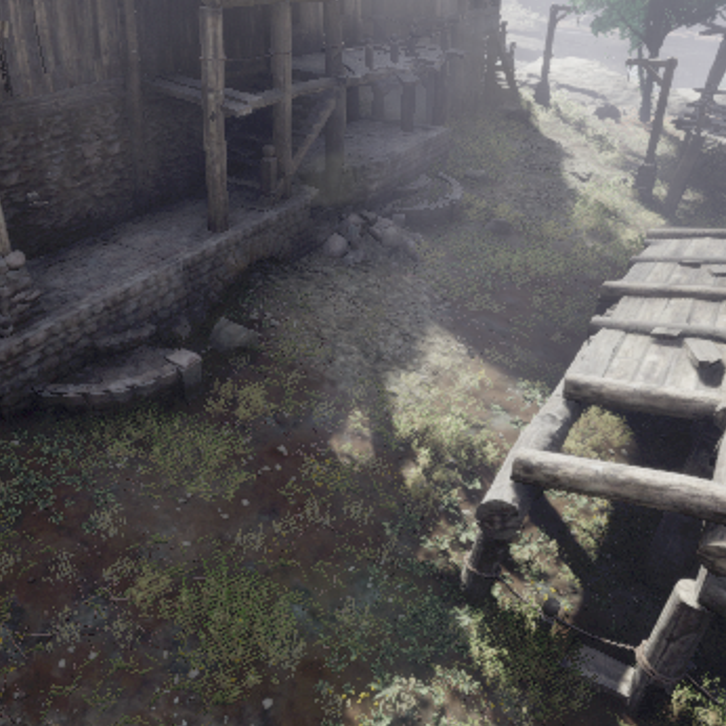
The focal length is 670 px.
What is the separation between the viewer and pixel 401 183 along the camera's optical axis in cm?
1943

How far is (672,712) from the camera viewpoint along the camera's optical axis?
27.2 feet

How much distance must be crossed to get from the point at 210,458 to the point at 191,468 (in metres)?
0.36

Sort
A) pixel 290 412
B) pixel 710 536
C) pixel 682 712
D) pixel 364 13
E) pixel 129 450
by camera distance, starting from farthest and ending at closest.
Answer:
pixel 364 13
pixel 290 412
pixel 129 450
pixel 682 712
pixel 710 536

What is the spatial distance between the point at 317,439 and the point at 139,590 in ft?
12.8

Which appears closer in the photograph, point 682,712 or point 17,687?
point 17,687

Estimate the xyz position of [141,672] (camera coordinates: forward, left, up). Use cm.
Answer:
(812, 256, -349)

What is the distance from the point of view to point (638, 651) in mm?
8595

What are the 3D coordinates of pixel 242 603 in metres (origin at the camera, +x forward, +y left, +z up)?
(8.58, 1.49, -2.87)

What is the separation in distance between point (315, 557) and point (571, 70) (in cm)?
4278

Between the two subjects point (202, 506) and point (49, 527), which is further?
point (202, 506)

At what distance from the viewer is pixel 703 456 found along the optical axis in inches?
382

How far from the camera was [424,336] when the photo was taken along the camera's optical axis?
14755mm

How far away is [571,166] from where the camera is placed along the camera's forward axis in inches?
1002

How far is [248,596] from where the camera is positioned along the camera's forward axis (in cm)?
920

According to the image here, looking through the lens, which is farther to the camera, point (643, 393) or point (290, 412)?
point (290, 412)

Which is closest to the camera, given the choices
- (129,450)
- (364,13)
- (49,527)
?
(49,527)

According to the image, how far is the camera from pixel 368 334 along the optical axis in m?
14.1

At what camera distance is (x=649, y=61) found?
21797mm

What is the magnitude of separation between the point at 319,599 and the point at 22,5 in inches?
425

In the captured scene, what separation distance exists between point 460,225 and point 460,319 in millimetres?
4724

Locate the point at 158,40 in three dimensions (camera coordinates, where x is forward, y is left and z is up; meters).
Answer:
(13.54, 4.41, 6.95)

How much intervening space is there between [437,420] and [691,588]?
470cm
